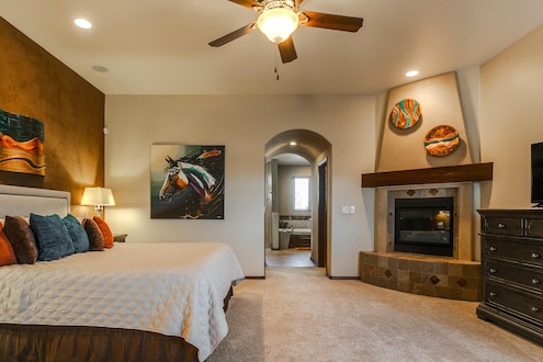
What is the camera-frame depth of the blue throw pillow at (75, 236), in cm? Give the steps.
Edges: (69, 214), (85, 252)
True size parallel to the image plane ≈ 42.5 cm
Size in the image = √((85 − 69)² + (252 − 214)²) = 41 px
Focal length ≈ 280 px
Depth = focal length × true size ÷ size in the image = 280 × 42.5 ÷ 41 = 290.2 cm
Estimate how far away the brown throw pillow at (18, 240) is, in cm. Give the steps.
Edges: (12, 215), (30, 264)
True size parallel to the image plane ≈ 40.6 cm
Size in the image = √((30 − 12)² + (264 − 215)²) = 52 px
Depth = focal length × true size ÷ size in the image = 280 × 40.6 ÷ 52 = 218.6 cm
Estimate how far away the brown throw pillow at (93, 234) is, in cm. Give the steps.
Edges: (88, 218), (98, 251)
True size parallel to the image plane ≈ 36.5 cm
Size in the image = √((98 − 88)² + (251 − 218)²) = 34 px
Depth = focal length × true size ÷ size in the image = 280 × 36.5 ÷ 34 = 300.6 cm
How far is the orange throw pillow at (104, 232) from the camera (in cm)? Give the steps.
Edges: (97, 216), (110, 248)
True size parallel to the image plane ≈ 40.7 cm
Size in the image = √((110 − 97)² + (248 − 216)²) = 35 px
Depth = focal length × true size ÷ size in the image = 280 × 40.7 ÷ 35 = 325.6 cm
